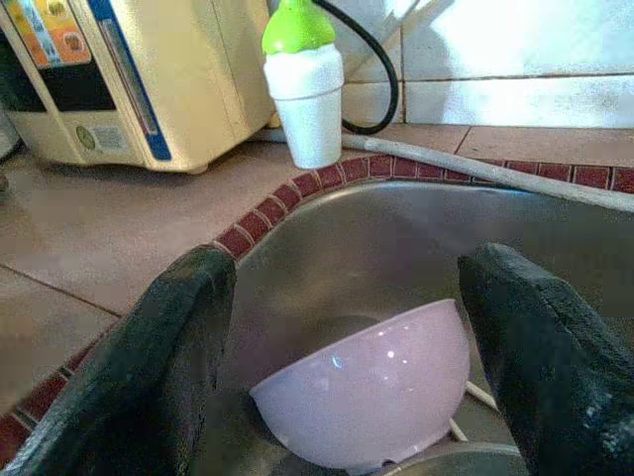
Query: Can you see the lilac bowl? Yes or no?
Result: Yes.
